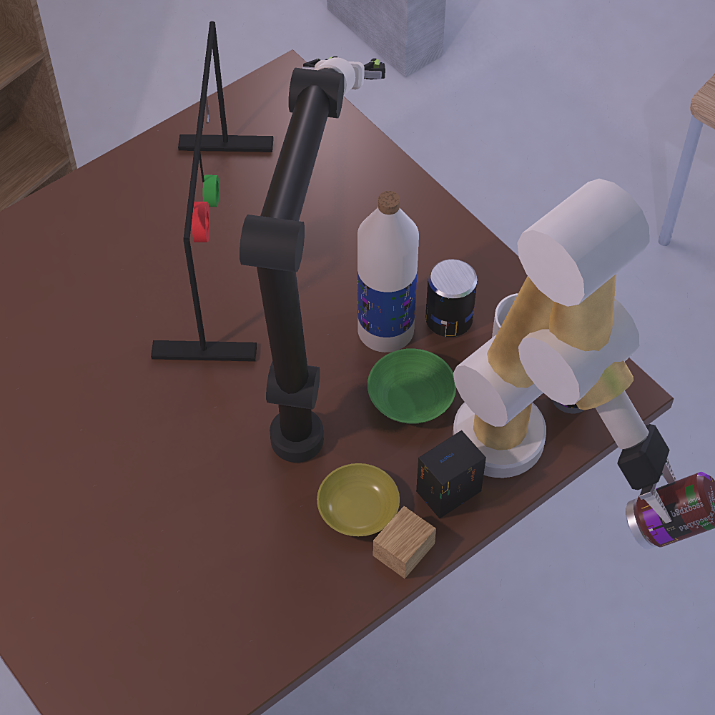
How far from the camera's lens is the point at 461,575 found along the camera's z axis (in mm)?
2962

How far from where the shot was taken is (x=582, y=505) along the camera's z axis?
3052 mm

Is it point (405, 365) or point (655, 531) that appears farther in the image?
point (405, 365)

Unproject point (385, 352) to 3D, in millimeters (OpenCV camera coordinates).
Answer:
(44, -8, 2236)

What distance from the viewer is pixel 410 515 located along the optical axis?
2023mm

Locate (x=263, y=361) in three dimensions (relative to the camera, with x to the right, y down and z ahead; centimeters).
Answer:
(-14.4, 0.6, 222.8)

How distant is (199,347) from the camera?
222.8 centimetres

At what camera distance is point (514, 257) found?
2.340 meters

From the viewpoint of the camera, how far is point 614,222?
163.2 cm

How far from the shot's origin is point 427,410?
7.125 feet

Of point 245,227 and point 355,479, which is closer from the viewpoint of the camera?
point 245,227

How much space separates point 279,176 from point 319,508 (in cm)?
52.9

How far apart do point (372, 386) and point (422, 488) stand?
18.8 centimetres

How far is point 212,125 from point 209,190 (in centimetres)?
36.3

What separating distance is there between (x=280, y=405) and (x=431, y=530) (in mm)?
274

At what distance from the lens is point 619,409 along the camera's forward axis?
1.823 m

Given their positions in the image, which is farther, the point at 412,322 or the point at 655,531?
the point at 412,322

